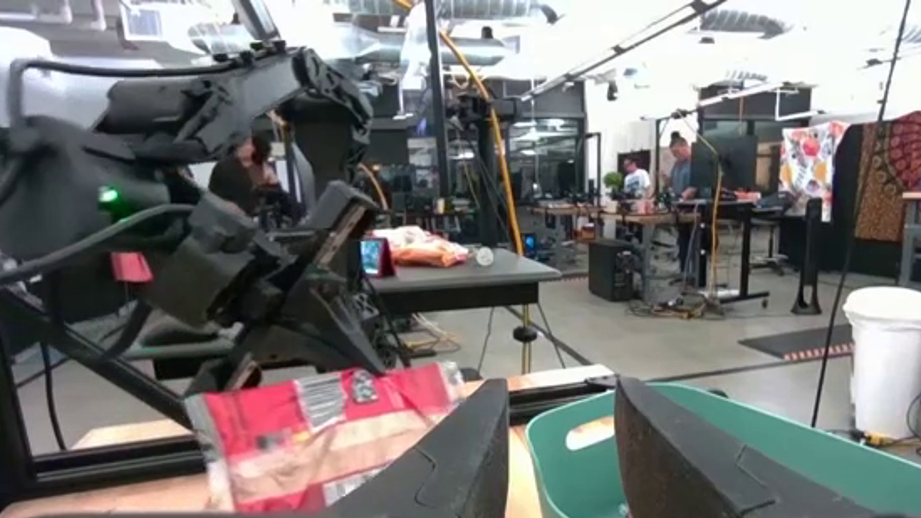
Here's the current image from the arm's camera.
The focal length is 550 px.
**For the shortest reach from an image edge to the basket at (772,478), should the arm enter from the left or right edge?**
Right.

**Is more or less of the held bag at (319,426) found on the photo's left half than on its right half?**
More.

